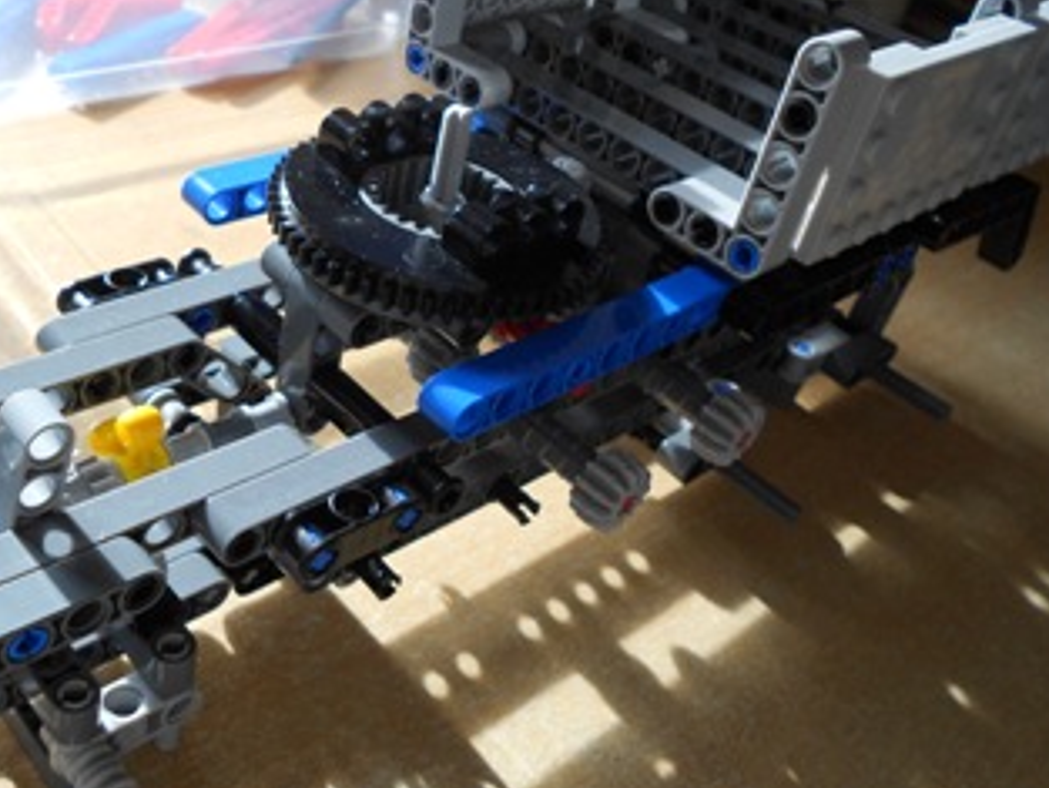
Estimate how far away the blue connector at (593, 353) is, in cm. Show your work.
Edge pixels: (423, 417), (732, 285)
Actual span ≈ 5.4 cm
Span in the image = √((732 - 423)² + (417 - 285)²) = 336 px
Focal length ≈ 1130 px
Distance from the camera = focal length · actual span / span in the image = 1130 · 5.4 / 336 = 18.2 cm
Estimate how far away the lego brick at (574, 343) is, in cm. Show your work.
Edge pixels: (425, 417), (732, 287)
Actual span ≈ 5.4 cm
Span in the image = √((732 - 425)² + (417 - 287)²) = 333 px
Distance from the camera = focal length · actual span / span in the image = 1130 · 5.4 / 333 = 18.3 cm
